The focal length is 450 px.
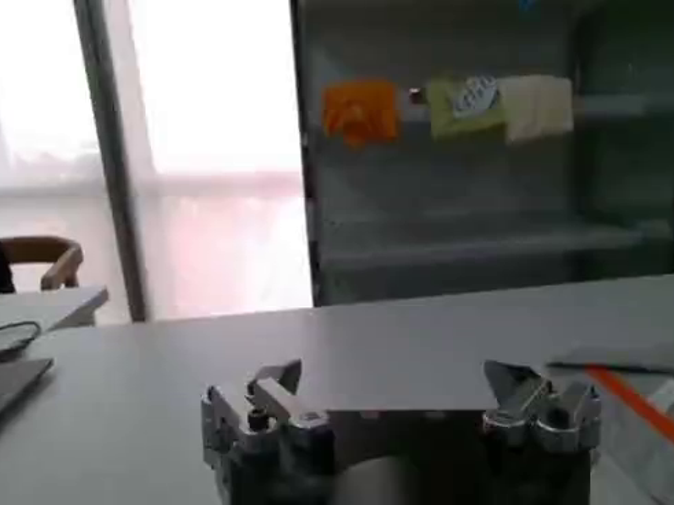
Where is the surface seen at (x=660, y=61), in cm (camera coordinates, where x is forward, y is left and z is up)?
(111.1, -83.5, 49.4)

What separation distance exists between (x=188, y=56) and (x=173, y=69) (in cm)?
6.9

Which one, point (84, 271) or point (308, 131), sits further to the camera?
point (84, 271)

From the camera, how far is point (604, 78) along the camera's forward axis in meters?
1.347

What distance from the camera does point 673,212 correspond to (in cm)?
113.4

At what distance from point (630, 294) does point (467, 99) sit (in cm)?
68.6

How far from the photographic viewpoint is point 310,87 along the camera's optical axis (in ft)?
4.738

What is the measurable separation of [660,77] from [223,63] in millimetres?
1340

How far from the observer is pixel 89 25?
1585mm

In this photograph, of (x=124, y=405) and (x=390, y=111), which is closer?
(x=124, y=405)

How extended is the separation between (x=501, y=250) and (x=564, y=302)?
0.623 m

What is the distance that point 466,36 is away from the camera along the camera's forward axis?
1.448m

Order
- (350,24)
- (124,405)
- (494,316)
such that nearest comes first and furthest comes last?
(124,405) < (494,316) < (350,24)

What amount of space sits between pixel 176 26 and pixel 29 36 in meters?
0.494

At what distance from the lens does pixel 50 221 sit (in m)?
1.744

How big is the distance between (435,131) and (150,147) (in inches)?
42.48

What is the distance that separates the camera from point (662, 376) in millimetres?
379

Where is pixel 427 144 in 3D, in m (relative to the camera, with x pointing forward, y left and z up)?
(1.487, -0.302, 0.356)

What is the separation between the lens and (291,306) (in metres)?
1.786

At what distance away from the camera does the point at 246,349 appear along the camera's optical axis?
1.688 ft

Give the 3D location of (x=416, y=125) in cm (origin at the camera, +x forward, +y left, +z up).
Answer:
(119.0, -21.2, 33.5)

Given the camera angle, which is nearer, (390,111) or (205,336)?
(205,336)

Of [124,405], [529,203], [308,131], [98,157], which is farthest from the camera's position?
[98,157]
